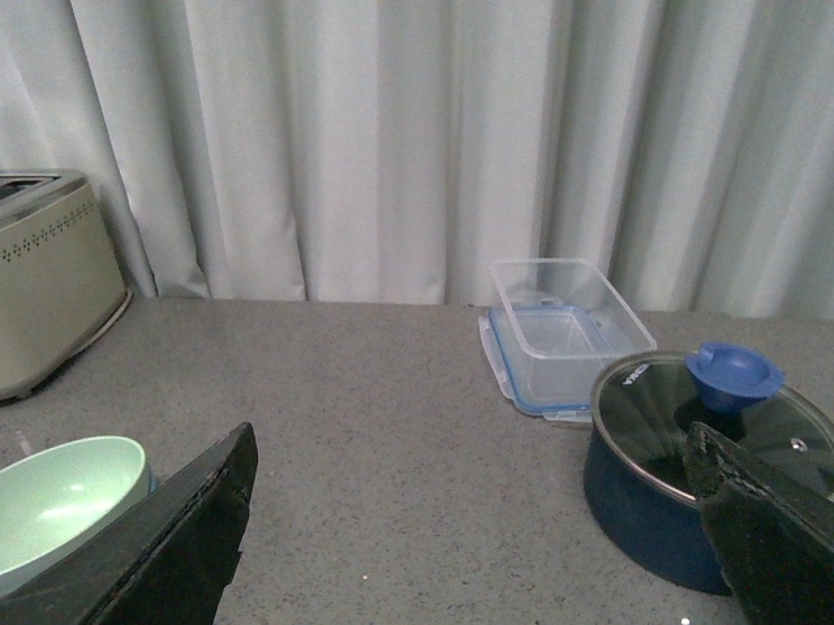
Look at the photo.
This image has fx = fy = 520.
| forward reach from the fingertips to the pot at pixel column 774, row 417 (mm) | 205 |
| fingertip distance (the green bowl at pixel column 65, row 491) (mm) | 411 |
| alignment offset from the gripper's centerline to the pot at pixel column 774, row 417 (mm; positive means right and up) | (243, -172) |
